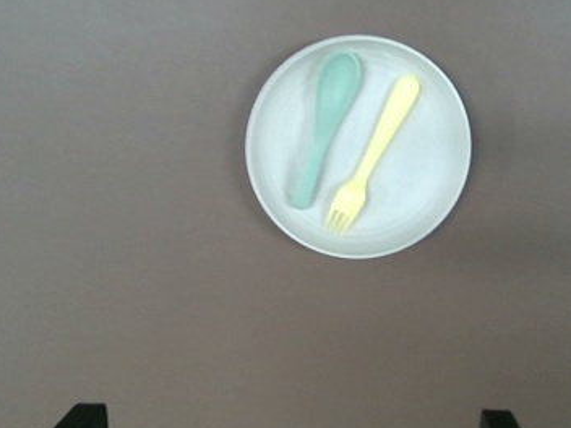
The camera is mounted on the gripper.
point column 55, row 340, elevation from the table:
0cm
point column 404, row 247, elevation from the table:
2cm
